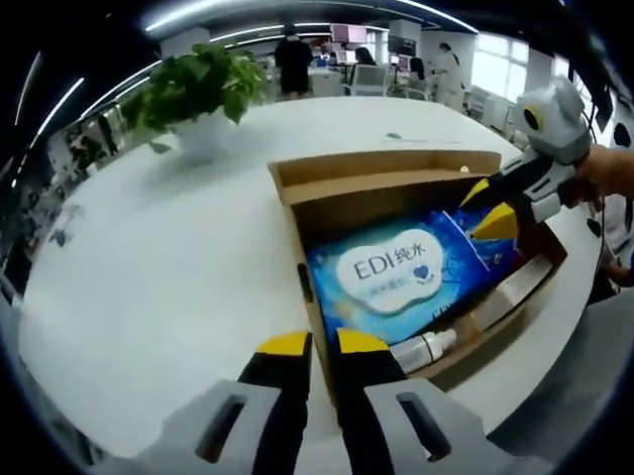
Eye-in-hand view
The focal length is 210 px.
Looking from the camera, how much further away is the point at (209, 317) than the point at (312, 409)?
A. 6 cm
B. 21 cm
C. 9 cm
D. 14 cm
A. 6 cm
Estimate the true distance between the point at (273, 147) and the point at (209, 317).
A. 40 cm
B. 19 cm
A. 40 cm
Let me know the depth of the point at (484, 199).
A. 72 cm
B. 36 cm
C. 18 cm
C. 18 cm
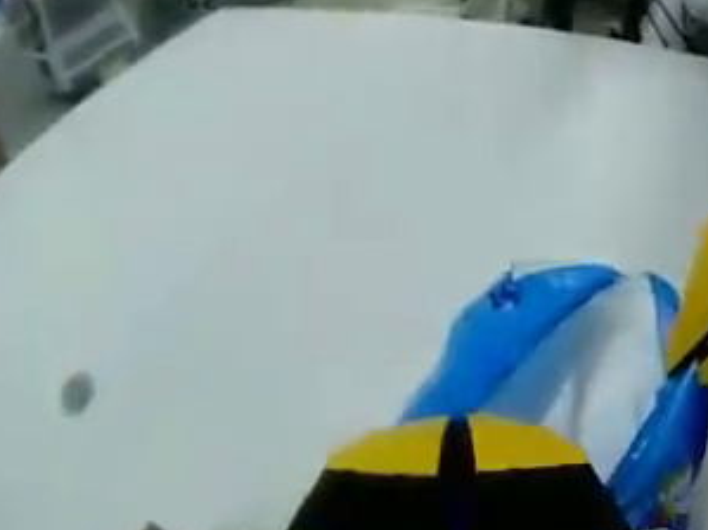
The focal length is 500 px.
Estimate the true distance between the point at (53, 273) and the point at (297, 476).
A. 39 cm
B. 22 cm
C. 12 cm
A. 39 cm
Let me know the depth of the point at (195, 280).
A. 116 cm
B. 71 cm
C. 44 cm
C. 44 cm
